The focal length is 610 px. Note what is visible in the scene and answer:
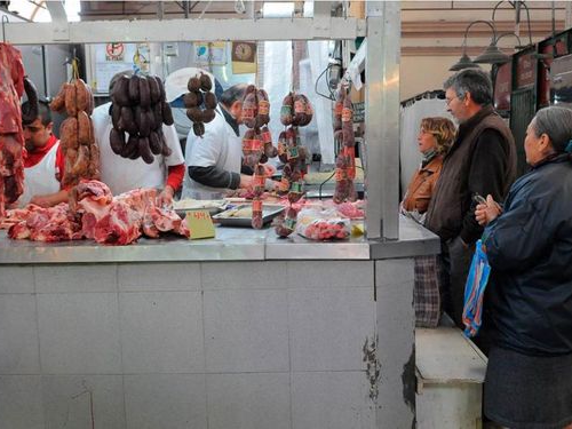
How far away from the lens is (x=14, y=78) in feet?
9.27

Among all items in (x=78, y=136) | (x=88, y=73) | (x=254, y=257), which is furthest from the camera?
(x=88, y=73)

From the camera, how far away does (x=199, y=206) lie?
3.89m

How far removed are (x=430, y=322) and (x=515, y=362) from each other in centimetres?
73

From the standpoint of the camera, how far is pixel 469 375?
9.91 feet

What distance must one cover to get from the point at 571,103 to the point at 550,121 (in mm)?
3491

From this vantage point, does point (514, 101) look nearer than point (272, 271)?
No

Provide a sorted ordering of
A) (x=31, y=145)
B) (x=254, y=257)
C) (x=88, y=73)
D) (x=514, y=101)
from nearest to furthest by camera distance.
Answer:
(x=254, y=257)
(x=31, y=145)
(x=88, y=73)
(x=514, y=101)

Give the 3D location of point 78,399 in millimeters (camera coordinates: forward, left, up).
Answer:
(2814, 964, -861)

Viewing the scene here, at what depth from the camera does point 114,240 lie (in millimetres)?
2754

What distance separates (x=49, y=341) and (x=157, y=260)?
2.14ft

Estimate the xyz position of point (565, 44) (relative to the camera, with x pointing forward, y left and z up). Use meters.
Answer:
(6.94, -3.12, 1.90)

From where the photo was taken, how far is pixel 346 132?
3.08 metres

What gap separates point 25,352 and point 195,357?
79 cm

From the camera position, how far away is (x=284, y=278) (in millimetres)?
2722

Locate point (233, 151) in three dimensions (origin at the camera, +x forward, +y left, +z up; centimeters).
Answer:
(549, 47, 57)

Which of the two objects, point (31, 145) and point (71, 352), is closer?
point (71, 352)

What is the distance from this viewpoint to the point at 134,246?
2689 mm

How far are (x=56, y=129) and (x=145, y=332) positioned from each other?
5231 millimetres

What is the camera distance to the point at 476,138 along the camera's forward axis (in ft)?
12.2

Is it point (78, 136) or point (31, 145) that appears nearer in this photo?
point (78, 136)

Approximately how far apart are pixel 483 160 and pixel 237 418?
2.07m

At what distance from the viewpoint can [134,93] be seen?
3298mm
